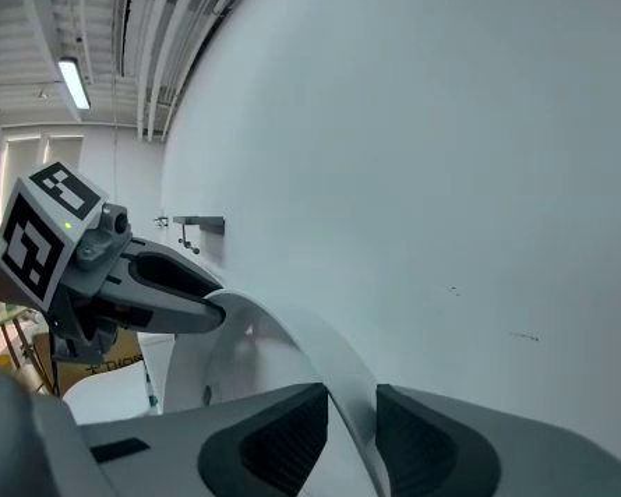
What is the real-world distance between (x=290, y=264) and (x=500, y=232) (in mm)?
275

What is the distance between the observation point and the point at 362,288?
0.743 feet

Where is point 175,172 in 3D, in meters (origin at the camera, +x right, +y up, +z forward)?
(-1.123, 0.642, 1.655)

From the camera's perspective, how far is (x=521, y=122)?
108mm

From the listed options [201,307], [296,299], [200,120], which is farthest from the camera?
[200,120]

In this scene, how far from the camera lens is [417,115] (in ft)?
0.590

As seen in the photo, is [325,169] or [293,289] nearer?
[325,169]

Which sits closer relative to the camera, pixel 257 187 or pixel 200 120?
pixel 257 187

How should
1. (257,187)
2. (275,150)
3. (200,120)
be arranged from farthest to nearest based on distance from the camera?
(200,120)
(257,187)
(275,150)

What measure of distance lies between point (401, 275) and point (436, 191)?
8.5 centimetres

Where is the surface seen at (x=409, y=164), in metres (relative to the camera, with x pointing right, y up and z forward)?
(0.092, 0.085, 0.187)

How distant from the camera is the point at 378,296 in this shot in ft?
0.685

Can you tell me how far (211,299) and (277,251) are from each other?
0.627 ft

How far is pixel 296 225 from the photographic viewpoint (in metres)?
0.321

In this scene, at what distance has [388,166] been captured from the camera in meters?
0.205

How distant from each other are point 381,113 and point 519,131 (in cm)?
14.2

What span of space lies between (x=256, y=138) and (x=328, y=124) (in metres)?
0.228

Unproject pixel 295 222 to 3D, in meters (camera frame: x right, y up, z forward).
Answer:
(-0.023, 0.039, 0.324)

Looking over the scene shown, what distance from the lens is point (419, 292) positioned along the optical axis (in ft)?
0.571

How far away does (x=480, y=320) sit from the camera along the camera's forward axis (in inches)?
5.09

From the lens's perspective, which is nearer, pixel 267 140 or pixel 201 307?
pixel 201 307

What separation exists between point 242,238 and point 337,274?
29.4cm

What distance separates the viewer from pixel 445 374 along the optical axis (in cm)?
14.6
